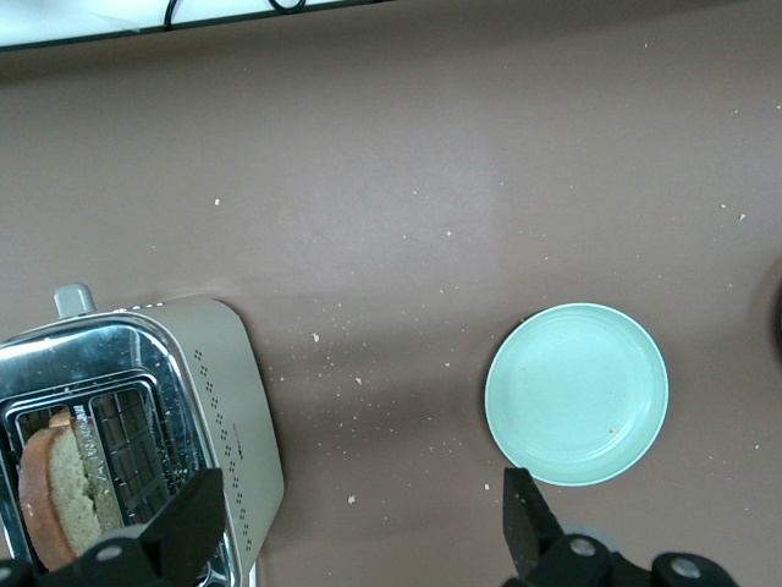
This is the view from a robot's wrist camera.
Question: Is the blue plate small enough across to fit a 30 cm opening? Return a boolean.
Answer: true

Question: Work out how far the bread slice at pixel (58, 506) is from the camera's viewpoint.
Answer: 29.9 cm

